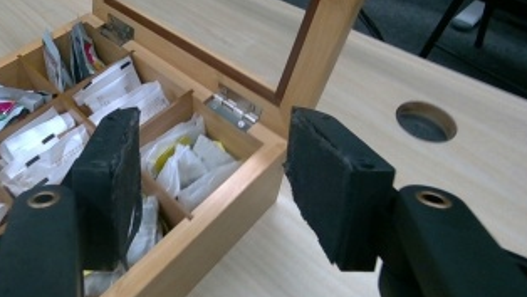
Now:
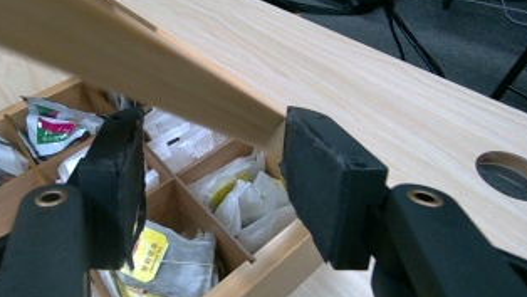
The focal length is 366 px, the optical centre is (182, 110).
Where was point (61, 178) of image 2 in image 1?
[2, 158]
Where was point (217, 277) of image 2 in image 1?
[160, 236]
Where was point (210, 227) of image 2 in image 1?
[153, 192]
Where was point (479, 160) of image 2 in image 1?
[399, 110]
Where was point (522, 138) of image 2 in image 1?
[434, 88]
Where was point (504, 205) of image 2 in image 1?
[417, 148]
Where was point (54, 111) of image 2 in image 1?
out of view
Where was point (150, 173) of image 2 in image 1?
hidden
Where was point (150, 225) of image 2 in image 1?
hidden
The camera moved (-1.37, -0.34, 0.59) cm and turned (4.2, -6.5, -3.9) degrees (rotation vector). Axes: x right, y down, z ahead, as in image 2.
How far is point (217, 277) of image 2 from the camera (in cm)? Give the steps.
Same point in image 1: (160, 236)
Lens distortion: small
With the camera's turn undone = (160, 236) rotated by (-4.2, 6.5, 3.9) degrees = (192, 266)
Disparity in x = 192 − 217 = -25 px
Pixels from centre = 192 − 182 = 10 px
Depth = (focal length × move right − pixels from centre × move ahead) ÷ disparity = (366 × (-1.37) − 10 × 0.59) ÷ (-25) = (-501.42 − 5.9) ÷ (-25) = -507.32 ÷ (-25) = 20.3 cm
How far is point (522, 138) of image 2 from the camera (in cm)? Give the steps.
Same point in image 1: (434, 88)
Lens distortion: small
With the camera's turn undone = (434, 88) rotated by (-4.2, 6.5, 3.9) degrees = (501, 134)
Disparity in x = 501 − 522 = -21 px
Pixels from centre = 501 − 182 = 319 px
Depth = (focal length × move right − pixels from centre × move ahead) ÷ disparity = (366 × (-1.37) − 319 × 0.59) ÷ (-21) = (-501.42 − 188.21) ÷ (-21) = -689.63 ÷ (-21) = 32.8 cm
